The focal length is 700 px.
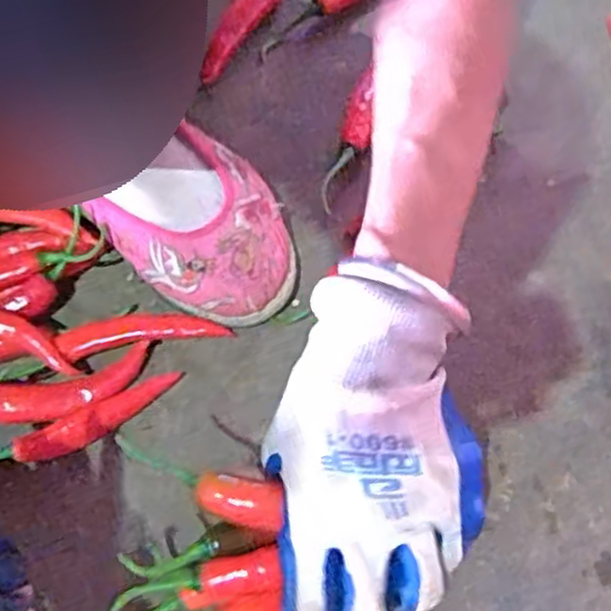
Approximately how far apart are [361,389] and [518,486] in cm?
12.9

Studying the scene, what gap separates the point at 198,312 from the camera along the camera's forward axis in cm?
42.9

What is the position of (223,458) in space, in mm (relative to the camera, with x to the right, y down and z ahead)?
(-44, 86, 388)

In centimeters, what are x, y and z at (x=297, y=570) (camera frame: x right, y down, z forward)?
(-0.3, 10.7, 27.2)

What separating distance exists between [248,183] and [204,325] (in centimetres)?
9.1

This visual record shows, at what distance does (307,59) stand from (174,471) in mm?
322

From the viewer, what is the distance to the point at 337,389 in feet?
0.95

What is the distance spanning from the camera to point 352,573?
269 mm

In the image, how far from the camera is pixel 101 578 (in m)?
0.36

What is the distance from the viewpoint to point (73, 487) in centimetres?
38.9

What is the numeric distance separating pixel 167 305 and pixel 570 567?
28.1cm

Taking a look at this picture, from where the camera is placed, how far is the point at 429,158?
0.32 m

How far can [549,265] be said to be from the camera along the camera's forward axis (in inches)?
16.86

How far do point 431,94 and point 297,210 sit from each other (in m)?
0.17

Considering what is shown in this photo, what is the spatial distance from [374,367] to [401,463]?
0.04 meters

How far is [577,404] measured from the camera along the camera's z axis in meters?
0.37

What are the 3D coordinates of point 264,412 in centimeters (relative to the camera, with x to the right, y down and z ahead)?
(-2.2, 6.2, 40.1)

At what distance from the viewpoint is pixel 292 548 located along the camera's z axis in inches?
10.79
